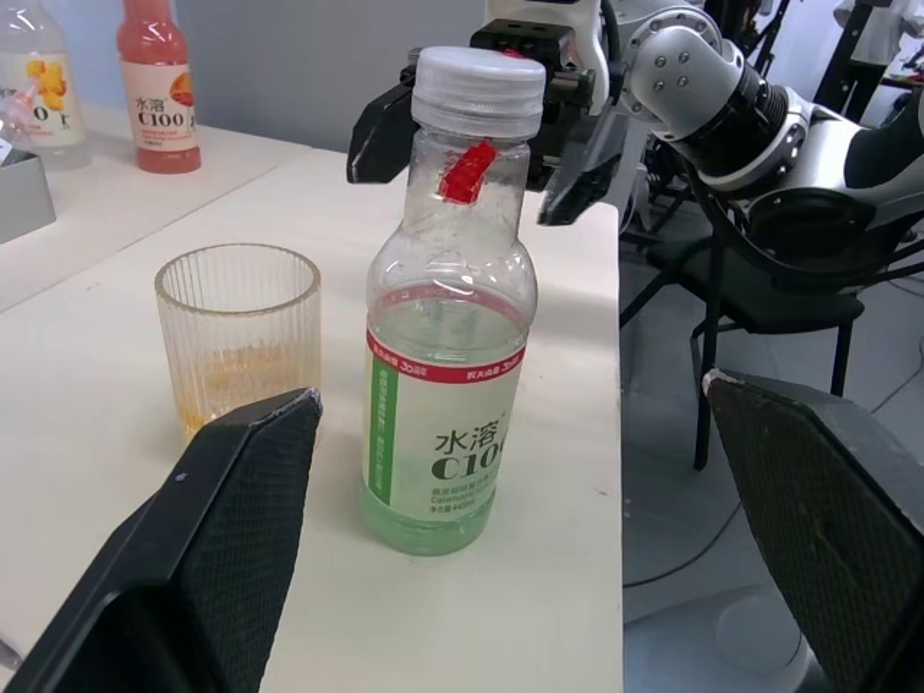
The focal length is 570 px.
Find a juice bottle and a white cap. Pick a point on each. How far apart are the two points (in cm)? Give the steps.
Juice bottle: pixel (152, 42), depth ≈ 53.5 cm
White cap: pixel (472, 93), depth ≈ 14.9 cm
Difference in the image plane ≈ 37.1 cm
Depth difference = 53.5 - 14.9 = 38.6 cm
Total distance = √(difference in the image plane² + depth difference²) = √(37.1² + 38.6²) = 53.5 cm
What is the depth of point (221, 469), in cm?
6.5
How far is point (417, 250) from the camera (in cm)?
18.2
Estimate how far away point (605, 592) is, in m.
0.242
